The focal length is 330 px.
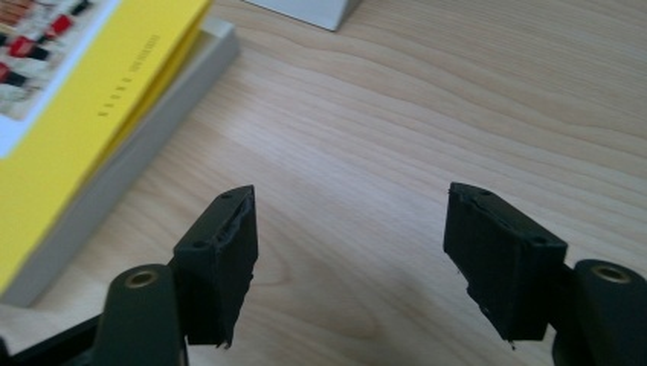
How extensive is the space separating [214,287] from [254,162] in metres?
0.085

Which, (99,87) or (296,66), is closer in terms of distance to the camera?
(99,87)

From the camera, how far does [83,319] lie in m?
0.116

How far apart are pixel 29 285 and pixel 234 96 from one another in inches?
4.33

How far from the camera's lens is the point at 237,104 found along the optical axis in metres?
0.162

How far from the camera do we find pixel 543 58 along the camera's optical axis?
0.568 ft

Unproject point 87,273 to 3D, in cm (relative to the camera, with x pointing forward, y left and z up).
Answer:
(12.4, 8.8, -3.4)

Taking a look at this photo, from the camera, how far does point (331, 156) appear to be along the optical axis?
0.147 m

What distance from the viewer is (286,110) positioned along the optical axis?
0.160m

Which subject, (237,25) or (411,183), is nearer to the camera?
(411,183)

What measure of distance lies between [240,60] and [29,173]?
105mm

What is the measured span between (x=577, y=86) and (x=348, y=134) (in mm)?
119

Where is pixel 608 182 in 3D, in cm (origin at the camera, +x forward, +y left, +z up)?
(13.8, -12.1, 0.1)

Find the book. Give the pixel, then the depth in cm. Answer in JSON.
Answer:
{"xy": [84, 115], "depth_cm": 12.8}

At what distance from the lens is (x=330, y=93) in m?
0.164

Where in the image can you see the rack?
(305, 8)

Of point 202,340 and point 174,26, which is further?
point 174,26

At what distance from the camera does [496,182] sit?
13.9cm

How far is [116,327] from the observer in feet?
0.171
